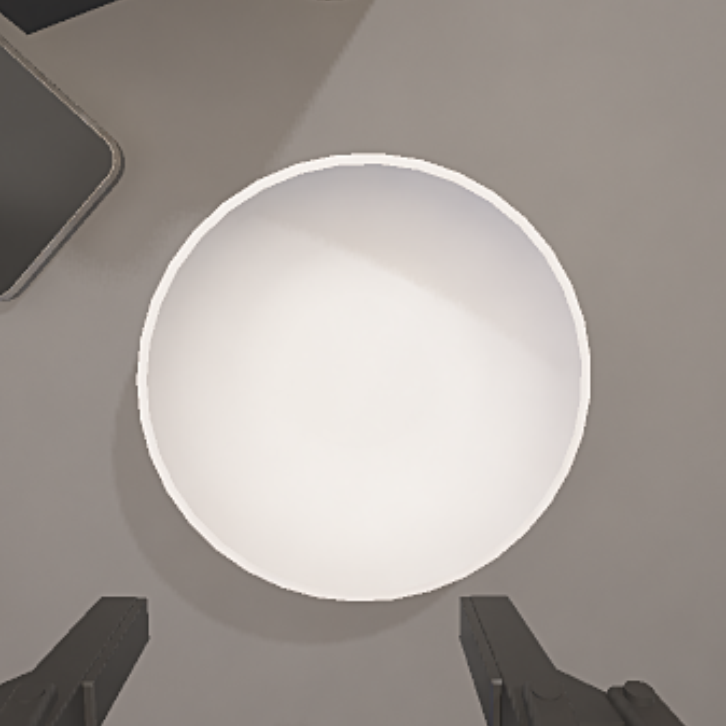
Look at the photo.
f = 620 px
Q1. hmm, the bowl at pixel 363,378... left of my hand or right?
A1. Right, as far as I can tell.

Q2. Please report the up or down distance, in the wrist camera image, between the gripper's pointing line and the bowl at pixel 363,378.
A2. Offset is 3.9 cm up.

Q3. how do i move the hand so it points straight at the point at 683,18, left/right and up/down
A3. That's 13.2 cm to the right and 17.0 cm up.

